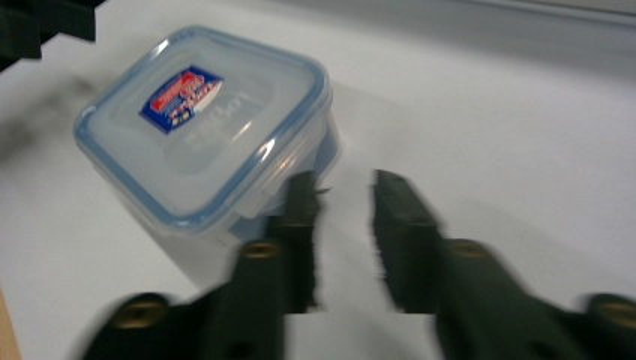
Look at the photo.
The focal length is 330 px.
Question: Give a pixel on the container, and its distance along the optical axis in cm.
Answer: (203, 128), 14 cm

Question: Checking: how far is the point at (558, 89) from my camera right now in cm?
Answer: 16 cm

